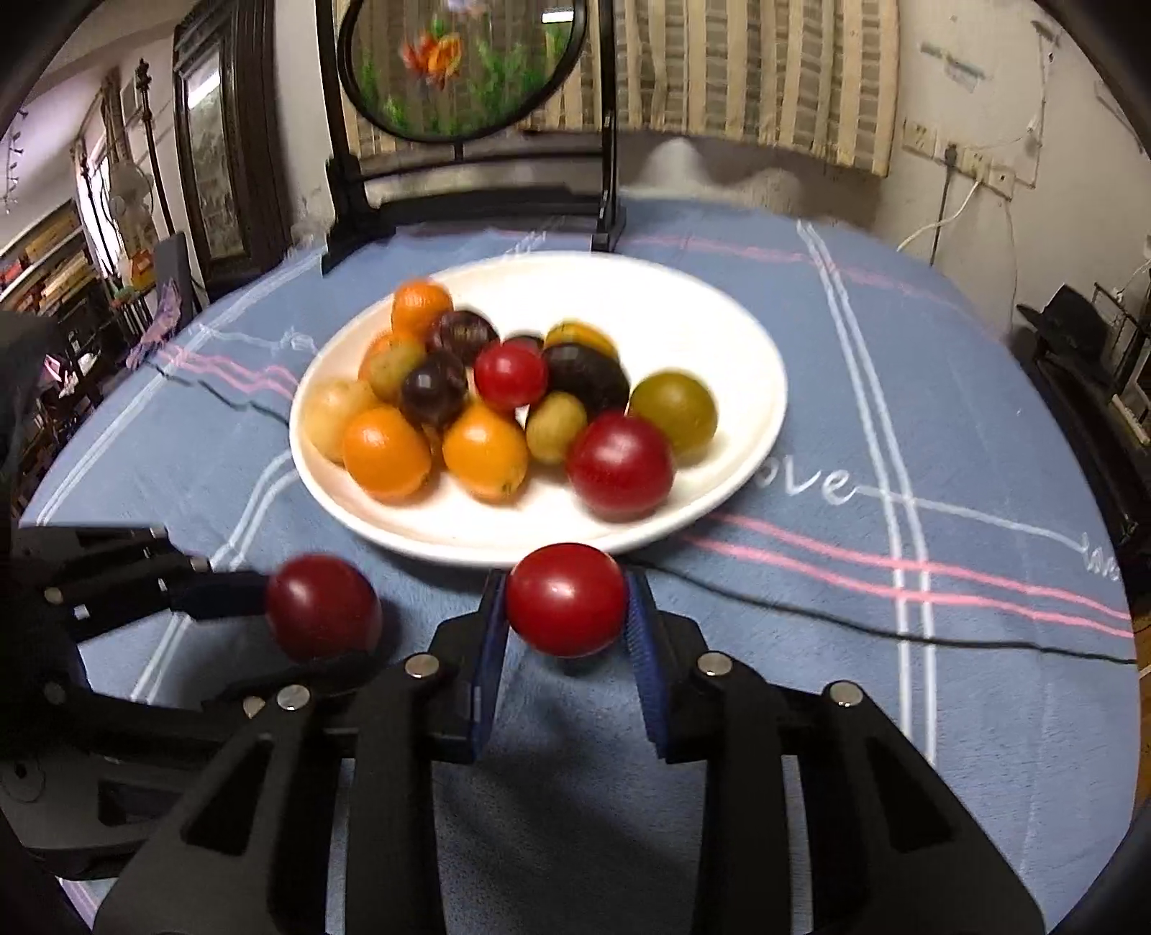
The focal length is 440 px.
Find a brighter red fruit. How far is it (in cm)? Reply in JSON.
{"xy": [567, 598], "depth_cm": 10.5}
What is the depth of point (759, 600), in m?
0.147
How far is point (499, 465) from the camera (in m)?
0.167
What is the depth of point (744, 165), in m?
0.781
